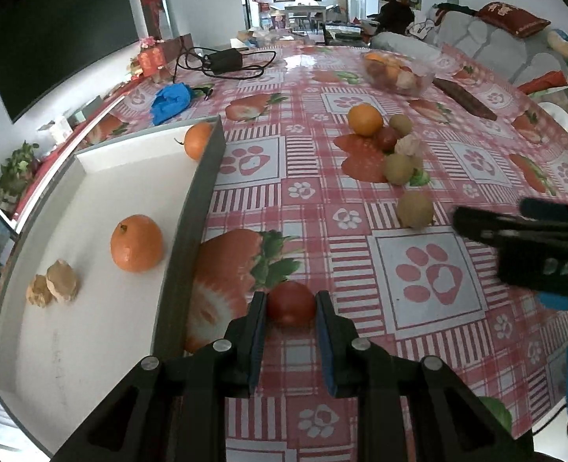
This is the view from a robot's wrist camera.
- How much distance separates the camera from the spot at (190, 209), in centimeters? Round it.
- 14 centimeters.
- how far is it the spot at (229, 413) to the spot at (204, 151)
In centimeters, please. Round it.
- 17 centimeters.
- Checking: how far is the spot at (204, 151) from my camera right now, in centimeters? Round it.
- 16 centimeters.
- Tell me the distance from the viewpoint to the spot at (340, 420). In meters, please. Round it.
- 0.09 meters.
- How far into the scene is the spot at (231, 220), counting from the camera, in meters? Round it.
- 0.17 meters.
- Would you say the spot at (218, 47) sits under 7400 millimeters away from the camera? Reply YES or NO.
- YES.
